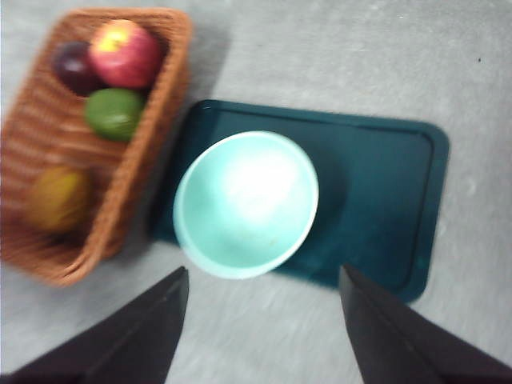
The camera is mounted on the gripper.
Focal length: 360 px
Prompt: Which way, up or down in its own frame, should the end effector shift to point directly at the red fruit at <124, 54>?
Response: up

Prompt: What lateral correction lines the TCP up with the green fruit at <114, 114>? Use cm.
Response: left by 14.9 cm

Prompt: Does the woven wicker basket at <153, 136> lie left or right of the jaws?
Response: left

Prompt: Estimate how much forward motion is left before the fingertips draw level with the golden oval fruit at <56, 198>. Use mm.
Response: ~224 mm

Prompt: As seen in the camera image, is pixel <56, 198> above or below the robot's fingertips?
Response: above

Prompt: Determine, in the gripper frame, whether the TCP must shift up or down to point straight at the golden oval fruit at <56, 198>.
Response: down

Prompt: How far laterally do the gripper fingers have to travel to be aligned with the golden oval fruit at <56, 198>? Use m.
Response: left by 0.201 m

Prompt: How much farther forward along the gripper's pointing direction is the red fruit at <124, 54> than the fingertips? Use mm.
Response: ~292 mm

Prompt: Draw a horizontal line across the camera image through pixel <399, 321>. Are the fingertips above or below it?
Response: above

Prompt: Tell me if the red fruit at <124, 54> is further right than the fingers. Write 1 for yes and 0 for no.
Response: 0

